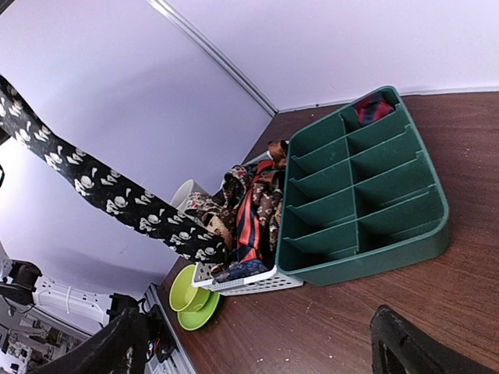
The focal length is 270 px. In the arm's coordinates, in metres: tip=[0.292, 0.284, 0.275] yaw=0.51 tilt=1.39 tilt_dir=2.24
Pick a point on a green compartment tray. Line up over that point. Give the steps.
Green compartment tray: at (371, 164)
Spot straight below the gripper: (411, 370)
Gap right in the image ≈ 0.063 m, after correcting for the viewing angle (in raw pixels, the point is left of the landing spot)
Gap up in the image ≈ 0.289 m
Image right, in the arm's axes = (cos(yaw), sin(yaw)) = (cos(0.51), sin(0.51)) = (0.873, 0.488)
Image up, in the arm's axes = (-sin(yaw), cos(yaw)) = (-0.488, 0.873)
Move = gap right · image right + gap up · image up = 0.063 · (0.873, 0.488) + 0.289 · (-0.488, 0.873) = (-0.086, 0.283) m
New position = tip + move = (0.292, 0.284) + (-0.086, 0.283) = (0.206, 0.567) m
Length of the move = √((-0.086)² + 0.283²) = 0.296 m
Lined up before the move (within 0.02 m)? 0.296 ≥ 0.02, so no
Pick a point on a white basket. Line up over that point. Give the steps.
White basket: at (248, 284)
Spot straight below the gripper: (411, 370)
Gap right in the image ≈ -0.191 m
Gap up in the image ≈ 0.186 m
Image right, in the arm's axes = (cos(yaw), sin(yaw)) = (cos(0.51), sin(0.51)) = (0.873, 0.488)
Image up, in the arm's axes = (-sin(yaw), cos(yaw)) = (-0.488, 0.873)
Move = gap right · image right + gap up · image up = -0.191 · (0.873, 0.488) + 0.186 · (-0.488, 0.873) = (-0.258, 0.069) m
New position = tip + move = (0.292, 0.284) + (-0.258, 0.069) = (0.034, 0.353) m
Length of the move = √((-0.258)² + 0.069²) = 0.267 m
Lined up before the move (within 0.02 m)? 0.267 ≥ 0.02, so no
